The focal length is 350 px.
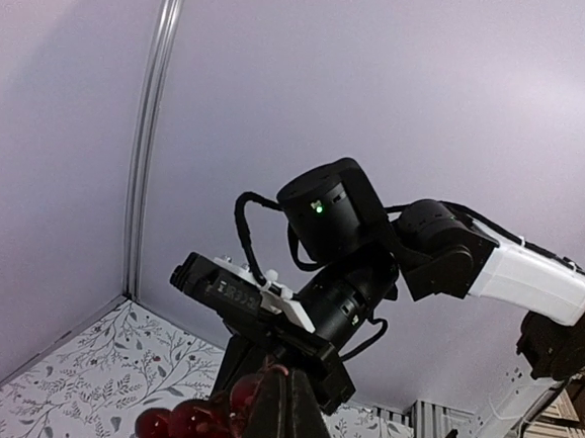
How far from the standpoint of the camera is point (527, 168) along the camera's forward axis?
19.48 inches

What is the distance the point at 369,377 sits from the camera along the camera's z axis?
68.7 centimetres

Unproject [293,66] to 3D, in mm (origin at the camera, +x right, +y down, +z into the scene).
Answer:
(2, -261, 552)

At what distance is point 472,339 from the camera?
604mm

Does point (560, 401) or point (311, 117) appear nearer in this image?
point (311, 117)

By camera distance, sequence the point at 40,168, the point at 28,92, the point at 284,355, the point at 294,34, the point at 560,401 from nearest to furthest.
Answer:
1. the point at 284,355
2. the point at 28,92
3. the point at 40,168
4. the point at 294,34
5. the point at 560,401

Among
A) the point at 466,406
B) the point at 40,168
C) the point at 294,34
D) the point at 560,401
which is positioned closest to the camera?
the point at 40,168

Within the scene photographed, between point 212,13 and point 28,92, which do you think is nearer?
point 28,92

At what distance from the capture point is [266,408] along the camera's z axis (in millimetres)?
73

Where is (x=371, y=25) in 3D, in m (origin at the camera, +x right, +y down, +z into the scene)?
(0.133, -0.318, 0.499)

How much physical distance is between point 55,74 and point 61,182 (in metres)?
0.18

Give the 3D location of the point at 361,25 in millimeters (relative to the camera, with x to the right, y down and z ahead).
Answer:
(116, -319, 503)

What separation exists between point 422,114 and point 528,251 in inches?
12.75

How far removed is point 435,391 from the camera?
2.169ft

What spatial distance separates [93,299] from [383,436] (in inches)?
26.47

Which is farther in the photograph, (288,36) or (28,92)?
(288,36)

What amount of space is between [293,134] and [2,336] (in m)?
0.63

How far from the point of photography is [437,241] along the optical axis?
0.24m

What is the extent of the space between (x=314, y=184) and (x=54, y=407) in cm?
56.5

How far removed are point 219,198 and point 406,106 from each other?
15.09 inches

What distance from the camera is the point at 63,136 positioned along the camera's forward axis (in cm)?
46.0

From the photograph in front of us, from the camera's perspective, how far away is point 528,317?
35.9 centimetres

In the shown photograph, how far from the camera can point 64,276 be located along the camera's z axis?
1.822ft
